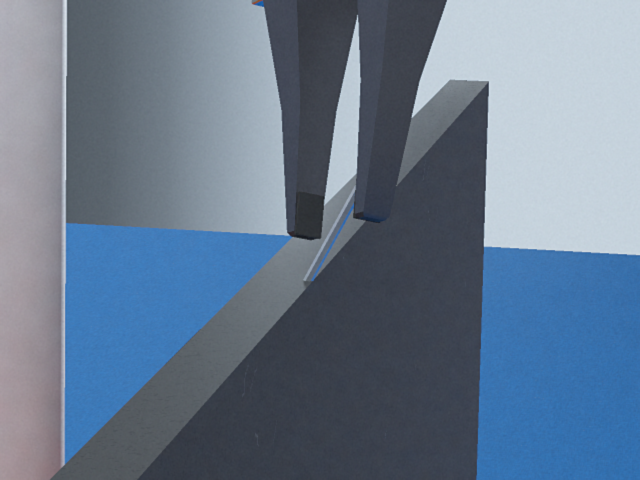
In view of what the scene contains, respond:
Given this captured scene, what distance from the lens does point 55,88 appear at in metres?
1.068

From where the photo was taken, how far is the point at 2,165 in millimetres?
1067

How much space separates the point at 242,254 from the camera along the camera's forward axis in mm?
5486

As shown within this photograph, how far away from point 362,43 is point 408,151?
0.271 m

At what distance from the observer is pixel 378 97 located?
0.752 meters

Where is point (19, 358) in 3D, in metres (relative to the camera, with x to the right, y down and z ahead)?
(-0.134, 0.053, 1.087)

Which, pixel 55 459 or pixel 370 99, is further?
pixel 55 459

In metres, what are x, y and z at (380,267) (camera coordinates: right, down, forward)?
(0.023, 0.010, 0.924)

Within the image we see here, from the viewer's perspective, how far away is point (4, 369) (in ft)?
3.572

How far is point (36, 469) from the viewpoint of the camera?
43.38 inches

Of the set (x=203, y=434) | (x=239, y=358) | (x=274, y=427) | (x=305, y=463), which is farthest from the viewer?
(x=305, y=463)

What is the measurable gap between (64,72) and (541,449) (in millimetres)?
3023

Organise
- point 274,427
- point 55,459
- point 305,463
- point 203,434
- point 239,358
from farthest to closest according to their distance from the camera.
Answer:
point 55,459
point 305,463
point 274,427
point 239,358
point 203,434

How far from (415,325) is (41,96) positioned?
0.193 metres

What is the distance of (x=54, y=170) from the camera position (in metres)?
1.076

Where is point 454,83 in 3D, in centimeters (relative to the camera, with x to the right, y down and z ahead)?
(6.8, -7.9, 123.4)

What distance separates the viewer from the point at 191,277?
5.247 metres

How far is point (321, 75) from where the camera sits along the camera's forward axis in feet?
2.636

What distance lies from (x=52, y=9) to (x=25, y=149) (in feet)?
0.205

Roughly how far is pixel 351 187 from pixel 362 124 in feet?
0.623

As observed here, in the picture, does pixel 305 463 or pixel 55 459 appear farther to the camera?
pixel 55 459

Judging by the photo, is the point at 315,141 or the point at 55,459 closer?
the point at 315,141

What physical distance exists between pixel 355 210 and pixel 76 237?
193.49 inches
